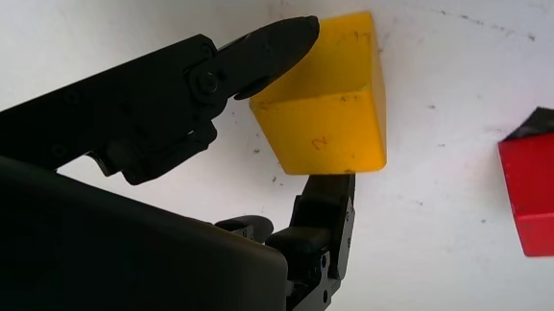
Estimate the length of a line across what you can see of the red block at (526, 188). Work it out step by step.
Actual size ≈ 6.1 cm
Opposite edges: (526, 137), (526, 255)
Apparent size = 255 − 137 = 118 px
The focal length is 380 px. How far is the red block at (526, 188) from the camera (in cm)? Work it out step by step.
Depth = focal length × actual size ÷ apparent size = 380 × 6.1 ÷ 118 = 19.6 cm
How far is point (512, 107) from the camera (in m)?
0.180
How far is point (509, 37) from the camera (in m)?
0.153
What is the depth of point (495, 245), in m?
0.288
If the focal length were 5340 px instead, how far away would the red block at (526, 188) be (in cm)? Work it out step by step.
Depth = focal length × actual size ÷ apparent size = 5340 × 6.1 ÷ 118 = 276.1 cm
